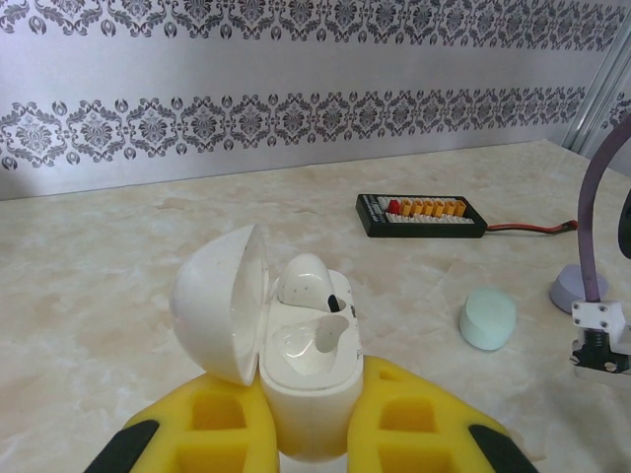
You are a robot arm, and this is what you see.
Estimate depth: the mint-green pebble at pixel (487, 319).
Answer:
12.5in
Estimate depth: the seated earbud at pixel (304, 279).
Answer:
3.5in
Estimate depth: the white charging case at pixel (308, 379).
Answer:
2.7in
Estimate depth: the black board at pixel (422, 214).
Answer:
18.1in
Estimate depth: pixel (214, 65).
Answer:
17.6in
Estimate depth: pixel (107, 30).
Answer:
15.2in
